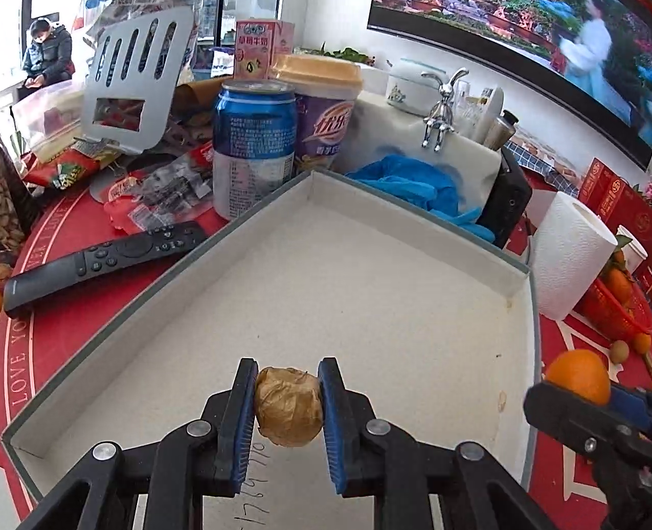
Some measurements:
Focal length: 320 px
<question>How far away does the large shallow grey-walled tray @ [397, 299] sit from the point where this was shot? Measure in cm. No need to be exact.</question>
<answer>21</answer>
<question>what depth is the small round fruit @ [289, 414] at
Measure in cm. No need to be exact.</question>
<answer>9</answer>
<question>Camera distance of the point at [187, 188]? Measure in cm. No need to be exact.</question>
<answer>25</answer>
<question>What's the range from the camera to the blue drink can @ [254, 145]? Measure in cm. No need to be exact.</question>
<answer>20</answer>
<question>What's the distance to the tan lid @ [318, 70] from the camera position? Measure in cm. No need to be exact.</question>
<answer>21</answer>
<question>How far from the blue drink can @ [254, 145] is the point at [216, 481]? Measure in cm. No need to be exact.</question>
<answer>20</answer>
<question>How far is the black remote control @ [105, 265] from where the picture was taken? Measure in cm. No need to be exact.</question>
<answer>17</answer>
